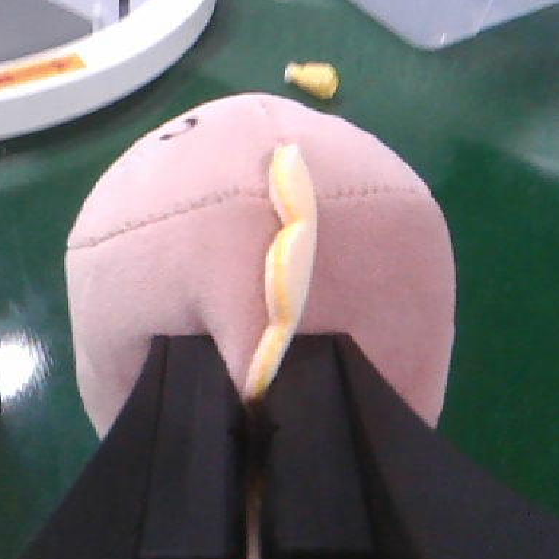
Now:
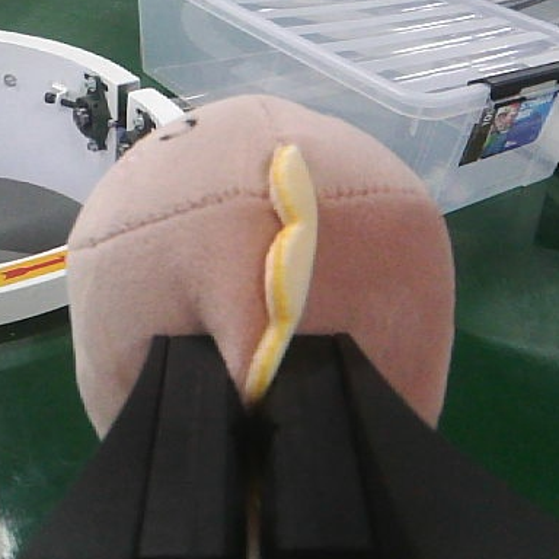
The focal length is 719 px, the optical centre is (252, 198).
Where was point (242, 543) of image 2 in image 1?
on the gripper
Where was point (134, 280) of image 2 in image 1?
moved
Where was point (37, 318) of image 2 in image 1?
[32, 135]
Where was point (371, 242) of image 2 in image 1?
moved
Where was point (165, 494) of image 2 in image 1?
on the gripper
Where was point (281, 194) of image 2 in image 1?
moved
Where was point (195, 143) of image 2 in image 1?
moved
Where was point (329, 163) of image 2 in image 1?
moved
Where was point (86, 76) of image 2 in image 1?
out of view
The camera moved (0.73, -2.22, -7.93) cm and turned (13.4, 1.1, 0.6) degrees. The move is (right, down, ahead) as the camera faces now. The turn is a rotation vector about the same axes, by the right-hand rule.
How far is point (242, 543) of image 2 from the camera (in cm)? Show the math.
In image 1: it moves with the camera, so can't triangulate
Estimated depth ≈ 7.4 cm
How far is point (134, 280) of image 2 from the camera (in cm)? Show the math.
In image 1: it moved, so can't triangulate
Estimated depth ≈ 11.4 cm
